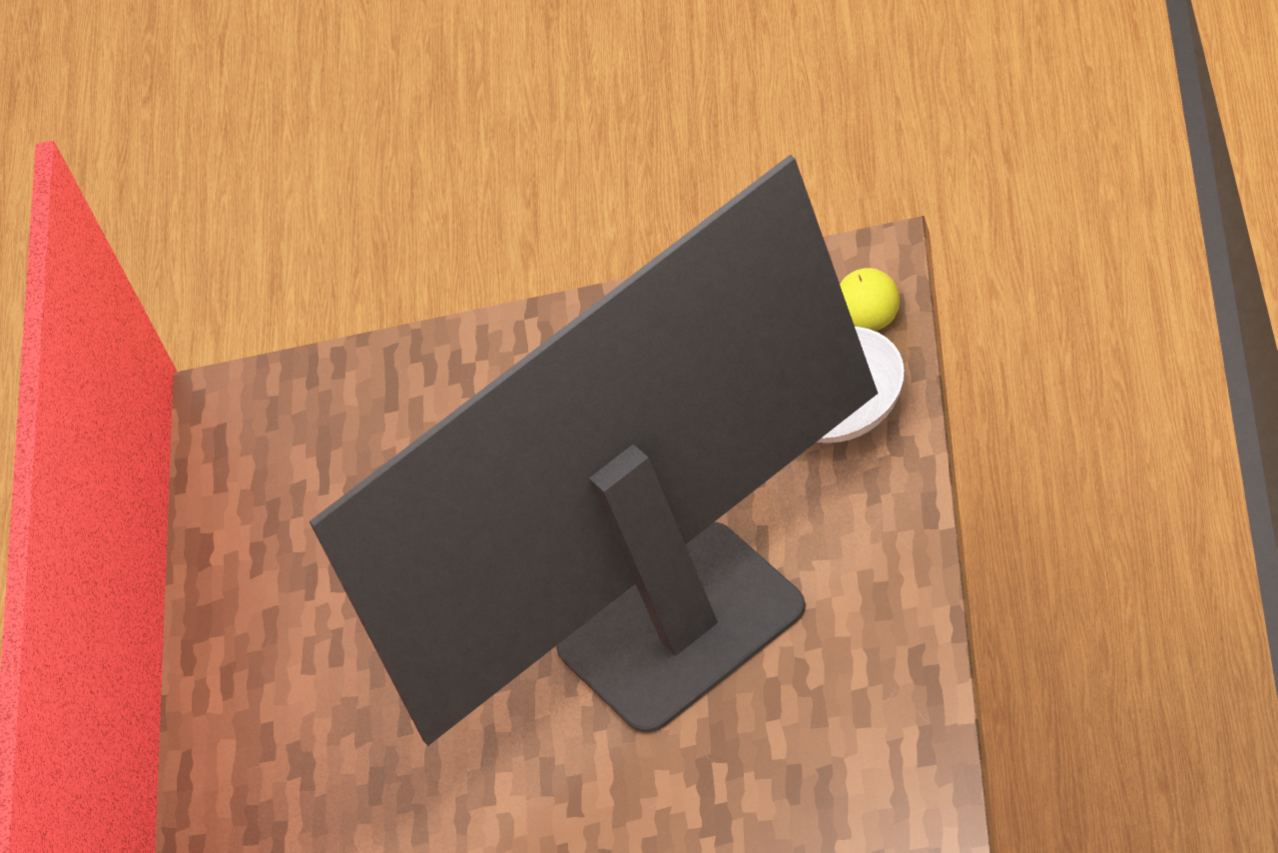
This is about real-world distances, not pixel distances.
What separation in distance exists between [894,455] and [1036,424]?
41.99 inches

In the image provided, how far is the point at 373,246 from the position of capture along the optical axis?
6.188 metres

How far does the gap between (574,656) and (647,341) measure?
1.376ft

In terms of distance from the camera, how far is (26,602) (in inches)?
170.67

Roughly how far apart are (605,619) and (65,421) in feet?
1.898

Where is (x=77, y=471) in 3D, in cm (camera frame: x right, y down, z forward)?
(-56.4, 4.6, 457.6)

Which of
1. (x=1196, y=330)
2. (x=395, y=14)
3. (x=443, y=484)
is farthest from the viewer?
(x=395, y=14)

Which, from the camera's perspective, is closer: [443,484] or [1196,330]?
[443,484]

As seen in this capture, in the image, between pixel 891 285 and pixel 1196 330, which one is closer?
pixel 891 285

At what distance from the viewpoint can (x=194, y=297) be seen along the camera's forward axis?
6217 millimetres

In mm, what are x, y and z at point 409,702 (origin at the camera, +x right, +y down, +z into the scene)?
(-220, 266, 4381)

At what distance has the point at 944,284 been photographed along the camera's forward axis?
5.873 m

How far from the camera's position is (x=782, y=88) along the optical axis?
617.1 centimetres

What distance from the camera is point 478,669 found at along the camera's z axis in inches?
173.88

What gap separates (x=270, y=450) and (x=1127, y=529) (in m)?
1.197

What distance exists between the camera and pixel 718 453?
4.462 m

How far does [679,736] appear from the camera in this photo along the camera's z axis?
449.5 cm

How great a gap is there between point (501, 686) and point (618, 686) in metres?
0.145

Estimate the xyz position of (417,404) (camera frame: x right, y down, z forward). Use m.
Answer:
(-0.236, -0.024, 4.866)

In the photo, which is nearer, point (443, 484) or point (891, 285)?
point (443, 484)

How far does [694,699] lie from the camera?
14.798 ft

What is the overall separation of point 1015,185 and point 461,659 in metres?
1.774

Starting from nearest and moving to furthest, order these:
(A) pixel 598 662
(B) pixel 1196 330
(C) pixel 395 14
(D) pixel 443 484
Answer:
(D) pixel 443 484
(A) pixel 598 662
(B) pixel 1196 330
(C) pixel 395 14
